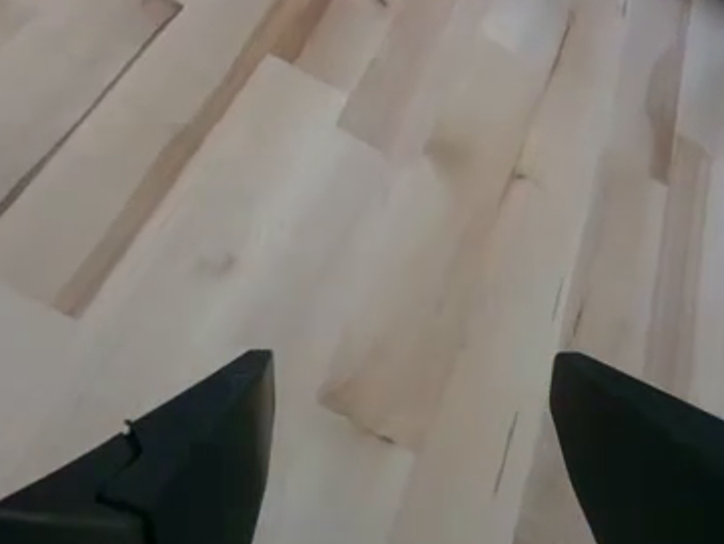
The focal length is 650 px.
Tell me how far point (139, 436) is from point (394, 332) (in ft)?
0.64

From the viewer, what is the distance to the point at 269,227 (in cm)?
26.5

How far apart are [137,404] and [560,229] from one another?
0.694ft

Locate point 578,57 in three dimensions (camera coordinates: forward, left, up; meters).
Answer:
(0.385, -0.129, 0.128)

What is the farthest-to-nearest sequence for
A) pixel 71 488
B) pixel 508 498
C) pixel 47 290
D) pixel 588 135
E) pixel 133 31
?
pixel 588 135, pixel 133 31, pixel 508 498, pixel 47 290, pixel 71 488

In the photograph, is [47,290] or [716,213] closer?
[47,290]

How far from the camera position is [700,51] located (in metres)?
0.43

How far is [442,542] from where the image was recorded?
0.23 meters

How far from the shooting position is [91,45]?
0.897 feet

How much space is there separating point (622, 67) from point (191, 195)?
0.28 meters

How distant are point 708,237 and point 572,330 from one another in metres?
0.12

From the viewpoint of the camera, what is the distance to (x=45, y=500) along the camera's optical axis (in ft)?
0.20

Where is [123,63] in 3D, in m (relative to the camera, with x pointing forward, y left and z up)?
(0.275, 0.102, 0.089)

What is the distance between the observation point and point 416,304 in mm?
274

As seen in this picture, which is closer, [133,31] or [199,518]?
[199,518]

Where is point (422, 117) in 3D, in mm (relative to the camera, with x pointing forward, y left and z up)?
(321, -30, 76)

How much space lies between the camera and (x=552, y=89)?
0.36m

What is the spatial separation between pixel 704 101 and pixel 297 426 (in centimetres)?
34.2

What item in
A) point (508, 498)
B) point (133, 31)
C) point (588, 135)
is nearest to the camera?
point (508, 498)

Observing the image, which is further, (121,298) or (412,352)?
(412,352)

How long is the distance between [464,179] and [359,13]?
0.11 metres

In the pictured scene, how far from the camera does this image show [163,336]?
0.23m

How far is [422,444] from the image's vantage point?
0.25 m
